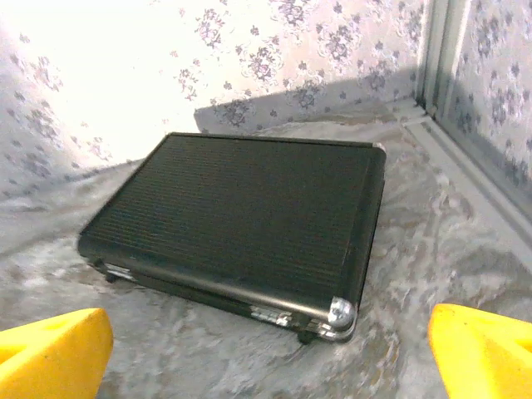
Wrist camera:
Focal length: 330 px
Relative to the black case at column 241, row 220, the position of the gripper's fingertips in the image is lower.
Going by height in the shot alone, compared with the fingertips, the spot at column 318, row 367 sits lower.
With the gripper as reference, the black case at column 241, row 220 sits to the left.
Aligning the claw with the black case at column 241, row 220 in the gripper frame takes 2.5 cm to the left and 8.0 cm down.
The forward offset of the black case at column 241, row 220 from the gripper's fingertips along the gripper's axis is 20.5 cm.
